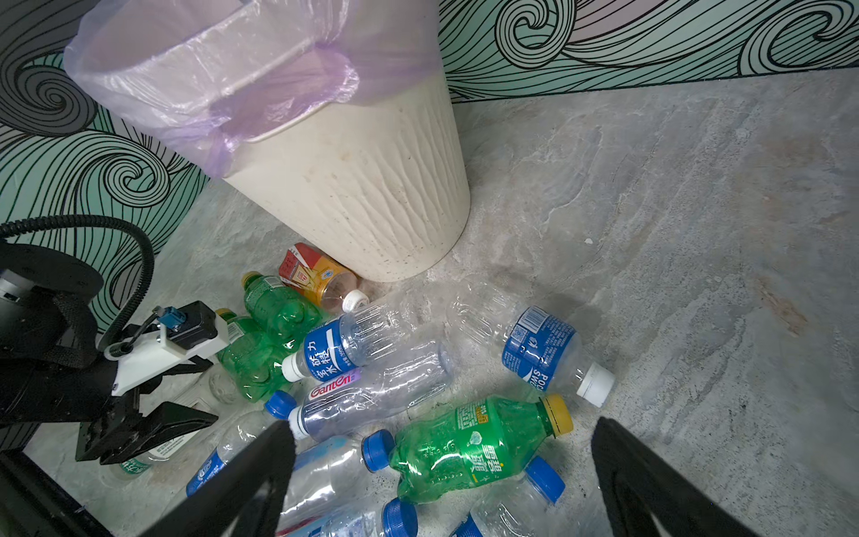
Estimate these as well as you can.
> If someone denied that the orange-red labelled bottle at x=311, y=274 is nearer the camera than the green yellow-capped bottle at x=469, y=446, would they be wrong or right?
right
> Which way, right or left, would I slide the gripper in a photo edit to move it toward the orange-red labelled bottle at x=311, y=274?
left
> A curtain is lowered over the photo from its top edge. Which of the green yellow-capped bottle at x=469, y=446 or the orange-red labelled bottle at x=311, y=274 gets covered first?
the orange-red labelled bottle
